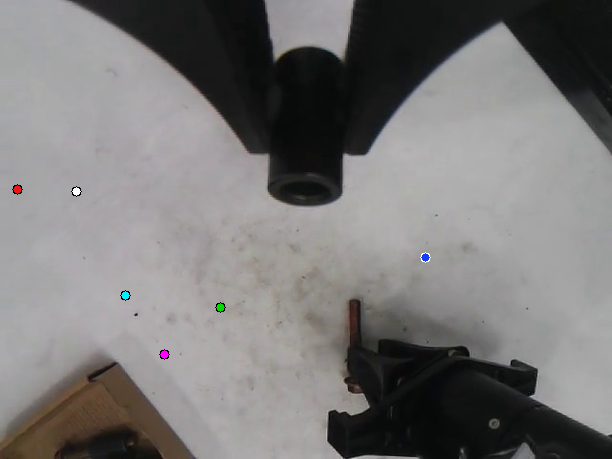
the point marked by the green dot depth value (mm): 399
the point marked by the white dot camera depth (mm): 402
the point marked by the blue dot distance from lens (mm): 374
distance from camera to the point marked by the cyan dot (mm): 408
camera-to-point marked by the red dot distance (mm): 408
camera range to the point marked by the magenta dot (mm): 409
